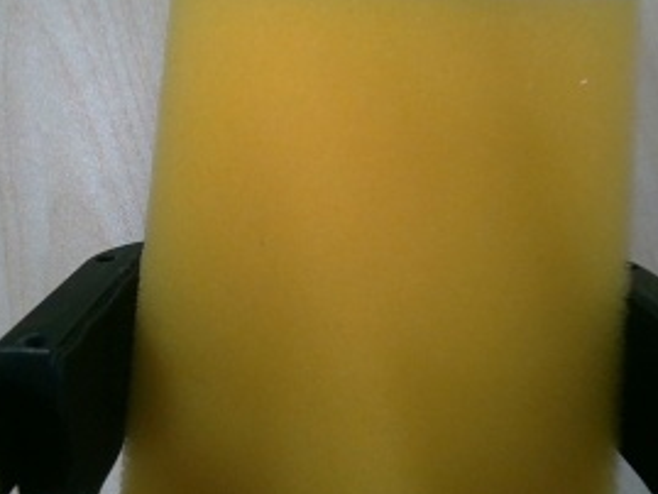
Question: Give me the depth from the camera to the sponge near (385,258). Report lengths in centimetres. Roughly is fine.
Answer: I'd estimate 6 centimetres.

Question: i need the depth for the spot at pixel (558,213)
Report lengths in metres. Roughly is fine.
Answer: Looks like 0.06 metres.

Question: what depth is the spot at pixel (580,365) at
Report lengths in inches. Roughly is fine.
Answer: The spot at pixel (580,365) sits about 3 inches away.

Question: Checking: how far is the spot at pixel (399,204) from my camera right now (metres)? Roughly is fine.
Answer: Depth: 0.06 metres.

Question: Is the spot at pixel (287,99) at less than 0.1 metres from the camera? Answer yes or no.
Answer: Yes.

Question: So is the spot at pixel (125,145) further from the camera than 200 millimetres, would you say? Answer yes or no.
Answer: No.

